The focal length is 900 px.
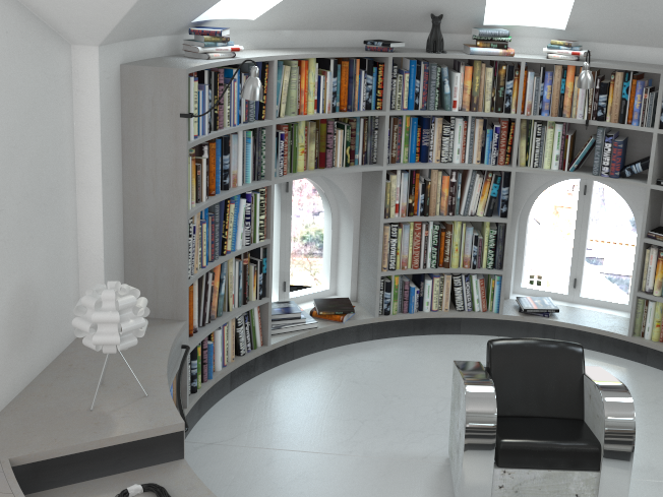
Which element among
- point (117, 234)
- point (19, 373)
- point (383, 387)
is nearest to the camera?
point (19, 373)

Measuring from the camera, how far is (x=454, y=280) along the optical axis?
6.56 m

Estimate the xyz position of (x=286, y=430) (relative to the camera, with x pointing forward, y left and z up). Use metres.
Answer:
(5.28, 0.25, -1.04)

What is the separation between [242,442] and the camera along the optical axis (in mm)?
5143

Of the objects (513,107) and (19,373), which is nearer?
(19,373)

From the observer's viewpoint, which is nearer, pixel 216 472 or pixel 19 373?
pixel 19 373

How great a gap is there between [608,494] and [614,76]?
2.88 m

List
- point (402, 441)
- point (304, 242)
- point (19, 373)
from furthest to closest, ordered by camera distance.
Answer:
1. point (304, 242)
2. point (402, 441)
3. point (19, 373)

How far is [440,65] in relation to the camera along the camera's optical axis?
6.21 metres

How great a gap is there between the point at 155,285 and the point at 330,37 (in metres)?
2.18

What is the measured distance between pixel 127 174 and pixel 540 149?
9.67 feet

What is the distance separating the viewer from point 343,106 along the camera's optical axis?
5902 mm

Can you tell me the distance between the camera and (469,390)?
4.36 metres

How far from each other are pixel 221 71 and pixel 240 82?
0.24m

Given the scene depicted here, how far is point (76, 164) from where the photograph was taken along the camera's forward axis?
451cm

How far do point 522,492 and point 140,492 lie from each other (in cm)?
180

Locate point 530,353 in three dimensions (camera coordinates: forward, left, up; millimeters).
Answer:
(4759, -1054, -555)

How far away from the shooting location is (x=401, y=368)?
6093 mm

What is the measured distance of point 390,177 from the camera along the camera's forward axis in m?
6.21

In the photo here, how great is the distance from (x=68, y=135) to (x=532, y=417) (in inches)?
107

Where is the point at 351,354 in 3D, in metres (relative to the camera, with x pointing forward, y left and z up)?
(6.29, -0.14, -0.73)

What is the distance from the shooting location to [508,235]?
640 centimetres
